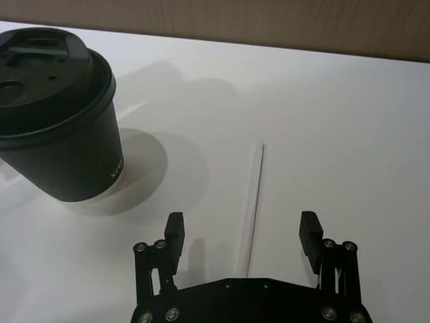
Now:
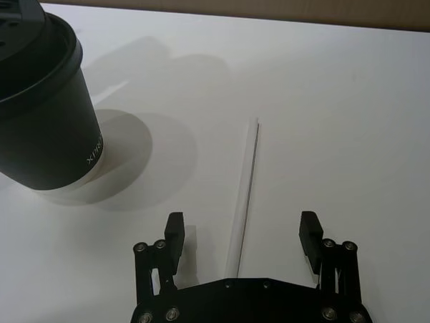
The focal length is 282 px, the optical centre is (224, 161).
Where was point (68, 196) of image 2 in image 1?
[91, 207]
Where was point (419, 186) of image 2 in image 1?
[410, 204]
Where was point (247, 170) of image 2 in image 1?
[253, 187]
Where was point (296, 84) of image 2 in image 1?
[298, 108]
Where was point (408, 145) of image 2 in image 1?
[400, 166]
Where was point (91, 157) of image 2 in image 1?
[114, 173]
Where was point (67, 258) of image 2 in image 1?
[92, 263]
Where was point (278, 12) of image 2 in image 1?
[282, 41]
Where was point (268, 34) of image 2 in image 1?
[273, 60]
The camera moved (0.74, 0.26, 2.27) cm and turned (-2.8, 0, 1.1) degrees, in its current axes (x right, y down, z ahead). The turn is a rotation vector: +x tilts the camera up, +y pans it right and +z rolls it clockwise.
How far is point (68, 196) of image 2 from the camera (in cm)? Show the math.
In image 1: (91, 207)
Lens distortion: small
Without the rotation = (91, 207) rotated by (2.8, 0, -1.1) degrees = (93, 195)
Parallax in x = 93 - 68 = 25 px
Pixels from centre = 93 - 224 = -131 px
Depth = (focal length × move right - pixels from centre × move ahead) / parallax = (282 × 0.74 - (-131) × 2.27) / 25 = (208.68 - (-297.37)) / 25 = 506.05 / 25 = 20.2 cm
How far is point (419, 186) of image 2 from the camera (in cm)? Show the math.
In image 1: (410, 204)
Lens distortion: small
Without the rotation = (410, 204) rotated by (2.8, 0, -1.1) degrees = (410, 186)
Parallax in x = 410 - 419 = -9 px, too small to triangulate
Estimated depth ≈ 21.5 cm
